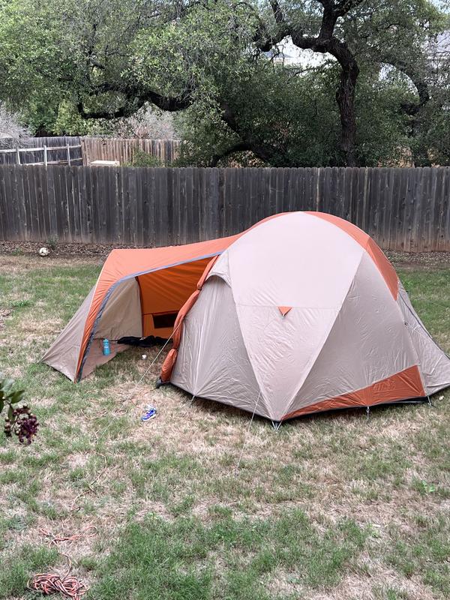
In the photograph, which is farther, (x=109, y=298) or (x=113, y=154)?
(x=113, y=154)

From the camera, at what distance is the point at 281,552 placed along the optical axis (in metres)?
3.55

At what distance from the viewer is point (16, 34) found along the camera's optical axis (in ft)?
35.4

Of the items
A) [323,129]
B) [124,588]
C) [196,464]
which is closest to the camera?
[124,588]

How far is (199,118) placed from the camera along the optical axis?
12.3 meters

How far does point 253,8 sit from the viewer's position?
10.8 meters

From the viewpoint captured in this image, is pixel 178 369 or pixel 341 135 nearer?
pixel 178 369

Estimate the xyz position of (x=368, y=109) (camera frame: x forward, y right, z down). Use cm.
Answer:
(1336, 328, -435)

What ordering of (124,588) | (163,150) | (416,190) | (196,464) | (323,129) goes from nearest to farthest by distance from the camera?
(124,588)
(196,464)
(416,190)
(323,129)
(163,150)

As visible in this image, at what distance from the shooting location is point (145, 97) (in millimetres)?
12398

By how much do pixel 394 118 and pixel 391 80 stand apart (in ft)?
2.97

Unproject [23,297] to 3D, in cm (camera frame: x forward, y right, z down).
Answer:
(891, -307, -4)

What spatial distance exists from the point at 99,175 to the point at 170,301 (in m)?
5.78

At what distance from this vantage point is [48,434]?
496 cm

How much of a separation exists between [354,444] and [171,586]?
6.93 feet

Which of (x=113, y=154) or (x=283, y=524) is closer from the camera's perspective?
(x=283, y=524)

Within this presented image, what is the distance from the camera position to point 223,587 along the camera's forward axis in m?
3.28

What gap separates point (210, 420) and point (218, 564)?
1894mm

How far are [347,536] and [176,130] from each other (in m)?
19.2

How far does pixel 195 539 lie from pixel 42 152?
22.4 meters

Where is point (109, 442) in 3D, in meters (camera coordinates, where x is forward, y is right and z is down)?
(4.90, -0.96, 1.20)

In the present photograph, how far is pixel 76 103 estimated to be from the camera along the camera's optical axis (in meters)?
12.3

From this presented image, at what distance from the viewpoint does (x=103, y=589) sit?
128 inches
